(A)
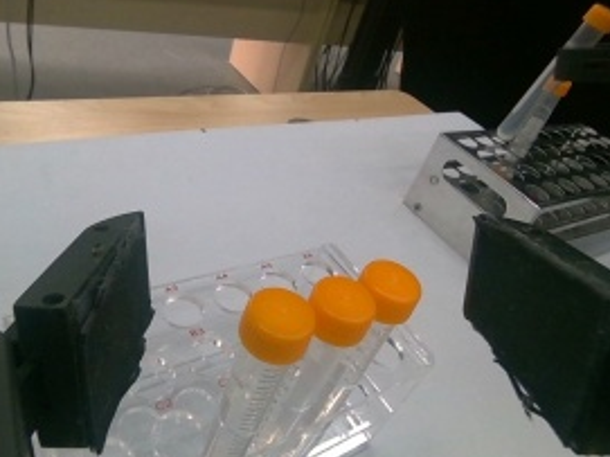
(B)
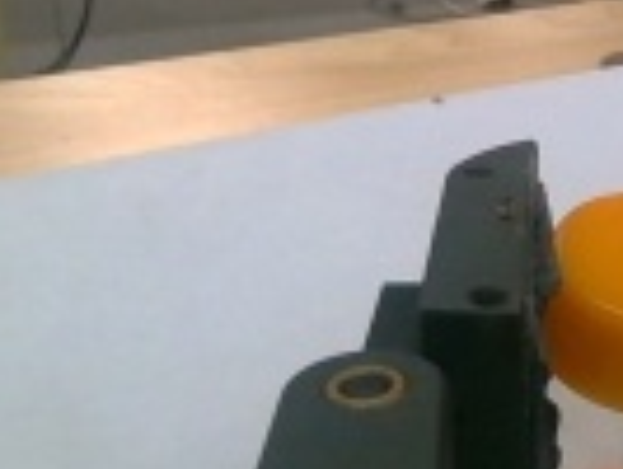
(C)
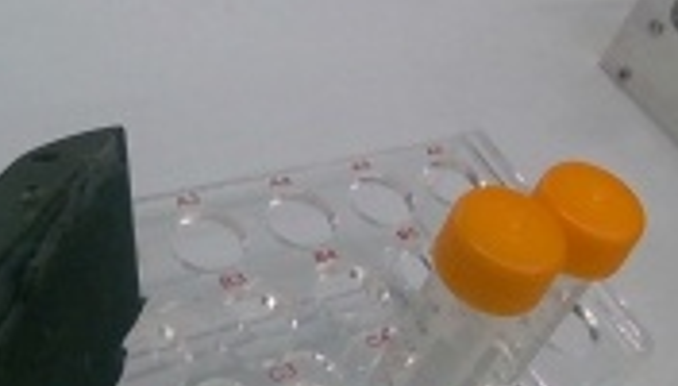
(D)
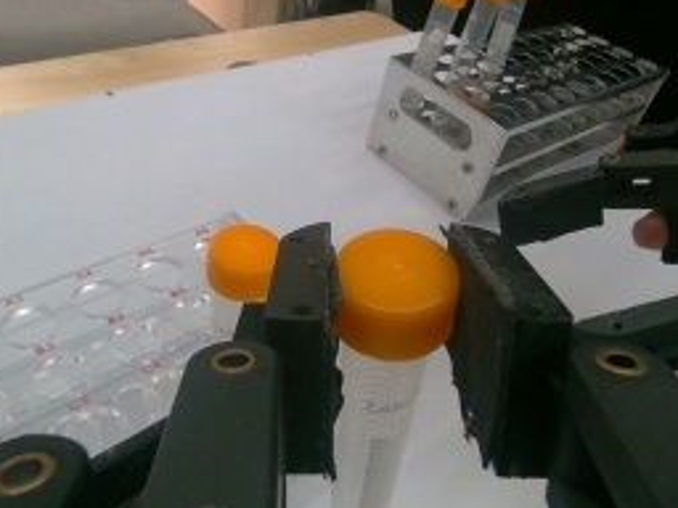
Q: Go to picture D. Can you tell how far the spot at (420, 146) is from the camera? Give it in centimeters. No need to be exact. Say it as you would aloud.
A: forty centimetres
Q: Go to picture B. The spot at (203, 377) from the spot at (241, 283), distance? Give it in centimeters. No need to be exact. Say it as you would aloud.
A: five centimetres
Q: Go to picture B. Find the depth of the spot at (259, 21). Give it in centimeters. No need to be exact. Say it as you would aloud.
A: one hundred ninety-six centimetres
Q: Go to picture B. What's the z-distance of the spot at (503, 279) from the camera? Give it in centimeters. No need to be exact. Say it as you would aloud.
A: eight centimetres
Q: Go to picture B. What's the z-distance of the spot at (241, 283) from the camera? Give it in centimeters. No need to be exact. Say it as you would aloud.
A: thirty-eight centimetres
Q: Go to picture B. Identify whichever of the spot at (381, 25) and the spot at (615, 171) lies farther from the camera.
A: the spot at (381, 25)
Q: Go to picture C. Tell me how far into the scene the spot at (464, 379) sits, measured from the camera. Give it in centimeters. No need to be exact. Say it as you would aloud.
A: seventeen centimetres
